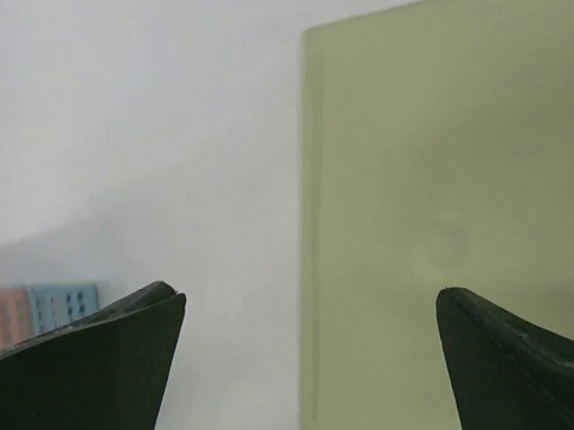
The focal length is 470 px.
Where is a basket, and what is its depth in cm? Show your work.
Location: (56, 305)
Endpoints: (31, 310), (97, 303)
Apparent size = √((97 - 31)² + (310 - 303)²) = 66 px
Physical size ≈ 7.1 cm
Distance = focal length × physical size / apparent size = 470 × 7.1 / 66 = 50.6 cm
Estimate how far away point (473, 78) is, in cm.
31.9
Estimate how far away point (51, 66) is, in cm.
58.7
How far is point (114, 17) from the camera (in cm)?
52.0
